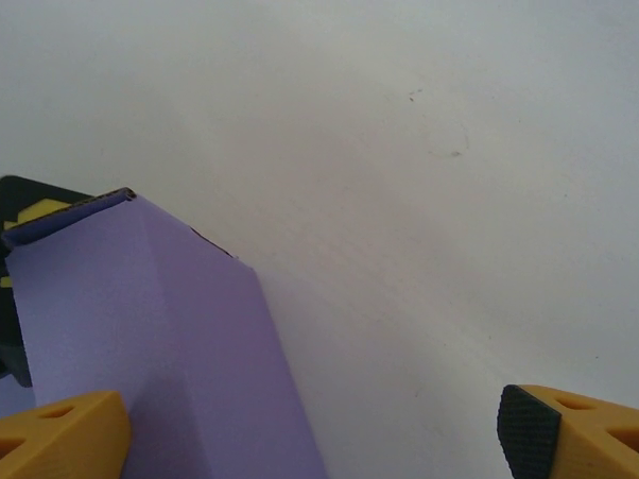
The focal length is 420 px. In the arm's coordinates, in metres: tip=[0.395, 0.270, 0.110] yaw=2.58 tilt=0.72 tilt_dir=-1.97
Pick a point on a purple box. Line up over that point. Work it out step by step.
Purple box: at (156, 351)
Going straight down, the gripper lands at: (350, 388)
Gap right in the picture ≈ -0.038 m
Gap up in the picture ≈ 0.014 m
Picture right, in the arm's axes = (cos(yaw), sin(yaw)) = (cos(2.58), sin(2.58)) = (-0.846, 0.533)
Picture up, in the arm's axes = (-sin(yaw), cos(yaw)) = (-0.533, -0.846)
Move = gap right × picture right + gap up × picture up = -0.038 × (-0.846, 0.533) + 0.014 × (-0.533, -0.846) = (0.025, -0.032) m
New position = tip + move = (0.395, 0.270) + (0.025, -0.032) = (0.420, 0.238) m
Length of the move = √(0.025² + (-0.032)²) = 0.041 m
Lined up before the move (within 0.02 m)? 0.041 ≥ 0.02, so no
